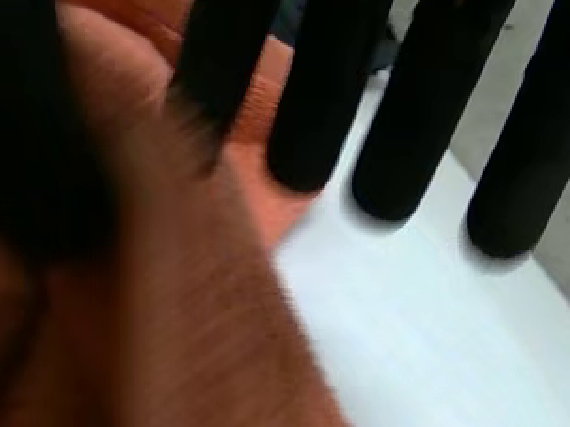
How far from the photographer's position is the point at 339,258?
0.309 m

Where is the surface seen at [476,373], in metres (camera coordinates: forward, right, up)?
(0.323, 0.084, -0.070)

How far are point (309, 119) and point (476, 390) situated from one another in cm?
20.8

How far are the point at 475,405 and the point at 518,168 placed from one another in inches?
7.57

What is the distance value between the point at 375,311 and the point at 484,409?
0.062 m

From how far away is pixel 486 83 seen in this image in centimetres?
63.2

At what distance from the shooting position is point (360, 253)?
1.079 feet

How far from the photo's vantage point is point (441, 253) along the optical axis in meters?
0.410

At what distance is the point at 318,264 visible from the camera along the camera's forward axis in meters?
0.291

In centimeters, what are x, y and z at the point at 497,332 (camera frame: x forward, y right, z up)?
(38.3, 11.0, -6.1)

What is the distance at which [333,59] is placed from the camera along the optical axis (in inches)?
5.39

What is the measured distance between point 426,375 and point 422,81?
17.8cm

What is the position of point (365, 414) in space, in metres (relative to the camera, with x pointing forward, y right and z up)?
(0.236, 0.026, -0.065)

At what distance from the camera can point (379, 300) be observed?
0.306 m

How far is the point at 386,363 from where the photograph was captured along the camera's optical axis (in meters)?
0.271

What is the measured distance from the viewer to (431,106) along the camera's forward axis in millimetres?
137
